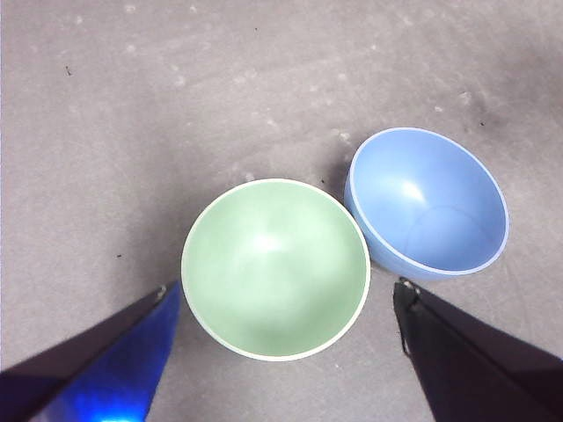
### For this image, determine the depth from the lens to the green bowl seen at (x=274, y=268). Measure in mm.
around 399 millimeters

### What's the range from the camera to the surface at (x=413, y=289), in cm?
around 11.4 centimeters

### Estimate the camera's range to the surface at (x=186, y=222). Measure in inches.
around 16.6 inches

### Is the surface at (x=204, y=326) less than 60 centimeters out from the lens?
yes

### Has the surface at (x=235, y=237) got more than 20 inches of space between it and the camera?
no

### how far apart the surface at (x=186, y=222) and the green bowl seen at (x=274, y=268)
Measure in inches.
around 4.1 inches

